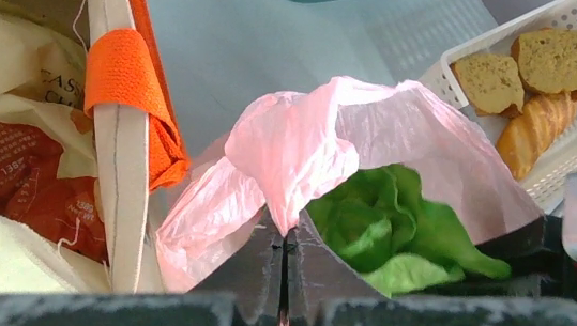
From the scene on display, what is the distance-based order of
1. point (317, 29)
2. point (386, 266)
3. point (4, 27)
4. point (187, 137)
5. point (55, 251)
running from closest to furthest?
point (55, 251) → point (386, 266) → point (4, 27) → point (187, 137) → point (317, 29)

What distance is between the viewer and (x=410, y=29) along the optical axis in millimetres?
618

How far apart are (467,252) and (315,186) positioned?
174mm

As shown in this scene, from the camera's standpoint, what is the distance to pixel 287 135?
129 mm

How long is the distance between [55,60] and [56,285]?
0.208 m

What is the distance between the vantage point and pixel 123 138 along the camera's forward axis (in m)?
0.226

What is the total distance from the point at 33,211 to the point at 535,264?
336 mm

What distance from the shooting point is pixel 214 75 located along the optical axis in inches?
19.88

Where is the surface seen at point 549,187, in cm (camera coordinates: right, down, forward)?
(32.3, 3.0, 56.3)

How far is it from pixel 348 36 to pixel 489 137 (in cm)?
22.8

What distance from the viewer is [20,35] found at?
12.16 inches

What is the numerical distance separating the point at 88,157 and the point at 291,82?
26.8 centimetres

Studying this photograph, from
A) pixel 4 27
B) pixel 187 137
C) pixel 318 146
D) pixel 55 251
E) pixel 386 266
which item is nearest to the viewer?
pixel 318 146

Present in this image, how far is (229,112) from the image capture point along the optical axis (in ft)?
1.640

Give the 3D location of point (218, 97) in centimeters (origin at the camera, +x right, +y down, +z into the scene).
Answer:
(-7.5, -7.1, 50.0)

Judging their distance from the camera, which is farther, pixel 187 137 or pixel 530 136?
pixel 530 136

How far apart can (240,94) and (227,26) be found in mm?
84

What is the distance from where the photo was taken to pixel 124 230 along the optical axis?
0.700 feet

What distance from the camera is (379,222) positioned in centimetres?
26.0

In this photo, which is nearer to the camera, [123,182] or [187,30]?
[123,182]

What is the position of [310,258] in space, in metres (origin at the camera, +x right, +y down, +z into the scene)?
(0.005, 0.020, 0.098)

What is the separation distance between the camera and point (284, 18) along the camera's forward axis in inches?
21.78

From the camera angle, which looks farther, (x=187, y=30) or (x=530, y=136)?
(x=530, y=136)
